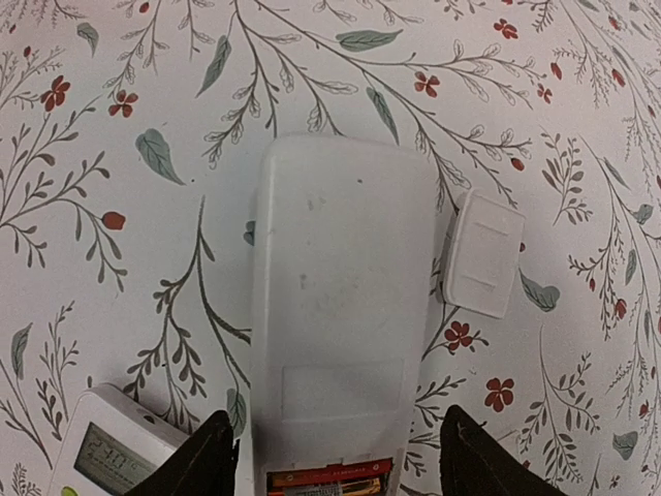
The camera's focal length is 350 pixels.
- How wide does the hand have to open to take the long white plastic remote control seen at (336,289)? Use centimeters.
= 5.1
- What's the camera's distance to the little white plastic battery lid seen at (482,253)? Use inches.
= 5.6
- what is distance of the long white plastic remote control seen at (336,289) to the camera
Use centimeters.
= 9.7
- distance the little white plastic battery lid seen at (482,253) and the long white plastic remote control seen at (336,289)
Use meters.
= 0.078
